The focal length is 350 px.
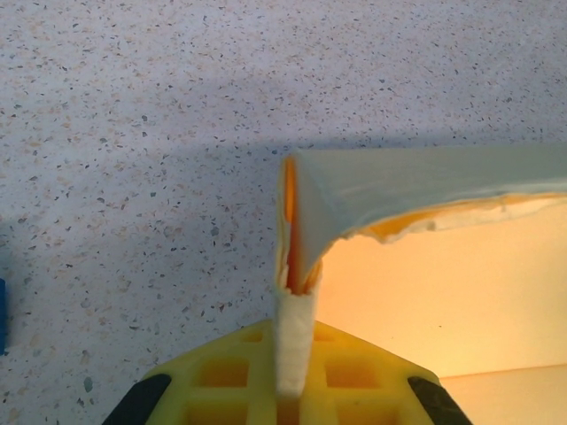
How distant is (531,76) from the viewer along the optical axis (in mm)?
294

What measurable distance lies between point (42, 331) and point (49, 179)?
0.077 m

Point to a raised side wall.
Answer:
[297,292]

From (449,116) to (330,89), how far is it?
0.301ft

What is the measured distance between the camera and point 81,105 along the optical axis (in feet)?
0.658

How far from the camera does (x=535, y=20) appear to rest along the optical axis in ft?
1.105

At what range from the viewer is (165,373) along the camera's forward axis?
0.064 metres

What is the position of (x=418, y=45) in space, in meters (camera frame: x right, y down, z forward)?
(0.113, -0.139, 0.285)

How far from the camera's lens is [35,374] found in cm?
13.9

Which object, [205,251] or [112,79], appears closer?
[205,251]

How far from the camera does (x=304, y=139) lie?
8.61 inches

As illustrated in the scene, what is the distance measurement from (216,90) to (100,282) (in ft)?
0.445

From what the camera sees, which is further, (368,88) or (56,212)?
(368,88)

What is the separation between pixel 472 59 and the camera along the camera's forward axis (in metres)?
0.290

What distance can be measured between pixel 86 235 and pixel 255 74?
0.485 feet

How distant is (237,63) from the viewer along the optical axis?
9.40 inches

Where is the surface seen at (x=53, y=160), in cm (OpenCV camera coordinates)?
(-12.3, -2.7, 18.2)

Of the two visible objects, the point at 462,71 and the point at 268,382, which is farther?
the point at 462,71
